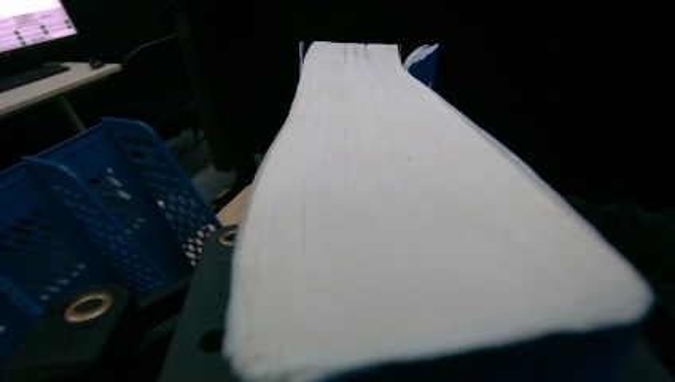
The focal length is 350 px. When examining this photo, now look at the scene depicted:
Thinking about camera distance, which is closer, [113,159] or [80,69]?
[113,159]

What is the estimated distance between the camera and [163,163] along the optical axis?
37.4 cm

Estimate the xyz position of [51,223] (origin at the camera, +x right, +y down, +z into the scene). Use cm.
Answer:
(-29.2, 3.3, 35.0)

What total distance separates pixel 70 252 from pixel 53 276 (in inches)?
1.12

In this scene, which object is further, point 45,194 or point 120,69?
point 120,69

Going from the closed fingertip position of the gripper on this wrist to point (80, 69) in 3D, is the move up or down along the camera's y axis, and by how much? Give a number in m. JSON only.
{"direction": "up", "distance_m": 0.543}

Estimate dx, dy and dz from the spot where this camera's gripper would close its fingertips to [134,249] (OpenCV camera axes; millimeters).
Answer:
(-205, 48, 217)

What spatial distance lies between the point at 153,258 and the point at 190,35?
109.8 cm

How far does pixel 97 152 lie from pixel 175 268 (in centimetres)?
18.3

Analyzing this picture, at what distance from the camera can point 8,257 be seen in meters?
0.331

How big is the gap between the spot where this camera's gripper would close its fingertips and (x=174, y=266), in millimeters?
441

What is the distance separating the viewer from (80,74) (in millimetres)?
1442

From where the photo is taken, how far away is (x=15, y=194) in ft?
1.068

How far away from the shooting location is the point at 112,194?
0.397 metres

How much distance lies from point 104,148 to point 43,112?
180.4 centimetres

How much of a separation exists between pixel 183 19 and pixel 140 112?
28.88 inches

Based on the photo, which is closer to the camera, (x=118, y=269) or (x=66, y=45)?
(x=118, y=269)

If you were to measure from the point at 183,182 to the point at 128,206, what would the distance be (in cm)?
9.6

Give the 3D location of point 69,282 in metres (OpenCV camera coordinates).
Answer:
(-0.292, 0.099, 0.373)

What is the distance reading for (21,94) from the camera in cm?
130.6

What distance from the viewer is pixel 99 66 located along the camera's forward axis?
4.888ft

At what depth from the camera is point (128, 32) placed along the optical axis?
2.014 meters

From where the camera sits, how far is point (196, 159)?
2.172m

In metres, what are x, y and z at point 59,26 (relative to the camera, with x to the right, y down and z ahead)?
(-1.387, -0.825, 1.711)

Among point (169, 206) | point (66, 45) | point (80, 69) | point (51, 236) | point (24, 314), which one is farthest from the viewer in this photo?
point (66, 45)

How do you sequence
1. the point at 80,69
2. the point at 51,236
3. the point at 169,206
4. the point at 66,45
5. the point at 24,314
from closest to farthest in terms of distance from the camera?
the point at 24,314 → the point at 51,236 → the point at 169,206 → the point at 80,69 → the point at 66,45
